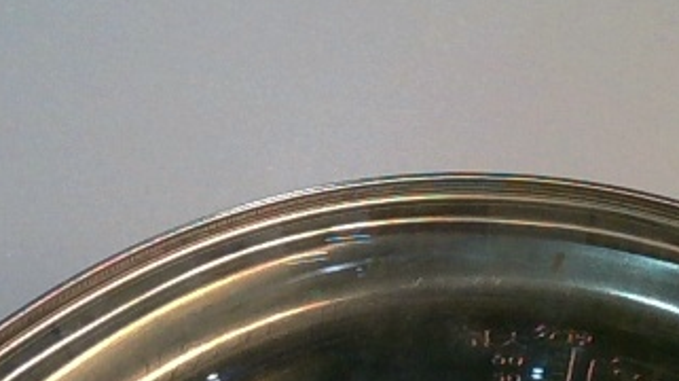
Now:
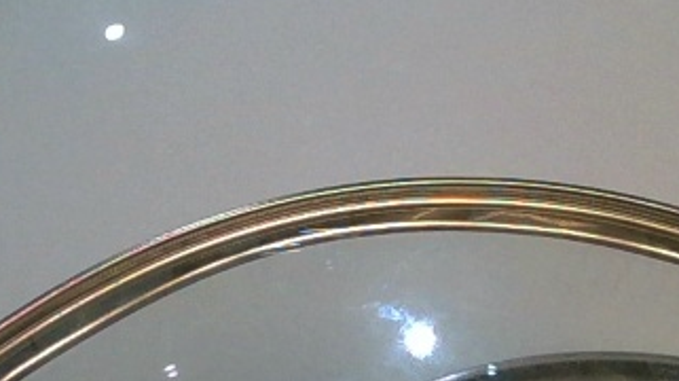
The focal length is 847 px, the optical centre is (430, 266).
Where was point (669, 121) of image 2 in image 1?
[626, 35]
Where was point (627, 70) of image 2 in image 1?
out of view
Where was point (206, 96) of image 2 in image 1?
out of view
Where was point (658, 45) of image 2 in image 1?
out of view
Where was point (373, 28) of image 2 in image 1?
out of view
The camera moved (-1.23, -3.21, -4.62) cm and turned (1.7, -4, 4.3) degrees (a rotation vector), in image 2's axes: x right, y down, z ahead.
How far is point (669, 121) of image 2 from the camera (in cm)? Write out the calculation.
Match in image 1: (626, 35)
Lens distortion: small
Corrected for the turn = (626, 35) rotated by (-1.7, 4, -4.3) degrees = (670, 41)
Parallax in y = 41 - 121 = -80 px
Pixels from centre = 41 - 266 = -225 px
Depth = (focal length * move down - pixels from centre * move ahead) / parallax = (847 * (-3.21) - (-225) * (-4.62)) / (-80) = (-2718.87 - 1039.5) / (-80) = -3758.37 / (-80) = 47.0 cm
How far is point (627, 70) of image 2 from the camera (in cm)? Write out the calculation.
Match in image 1: out of view, so can't triangulate
Estimated depth: about 49.5 cm
